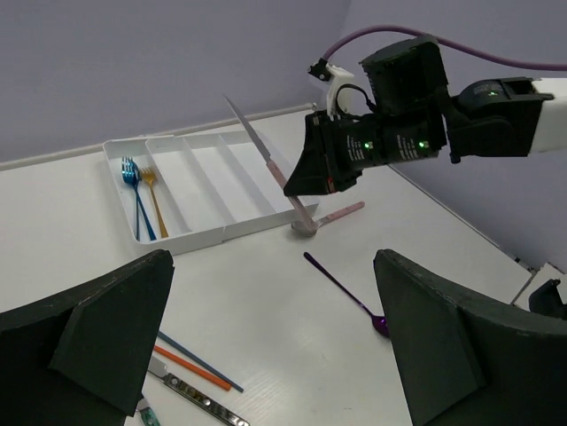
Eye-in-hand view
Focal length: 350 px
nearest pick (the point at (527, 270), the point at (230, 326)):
the point at (230, 326)
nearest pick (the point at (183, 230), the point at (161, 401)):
the point at (161, 401)
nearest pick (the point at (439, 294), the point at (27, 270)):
the point at (439, 294)
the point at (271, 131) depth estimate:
87.4 cm
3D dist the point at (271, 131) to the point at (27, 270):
59.1 cm
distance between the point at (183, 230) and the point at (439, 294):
52.7 cm
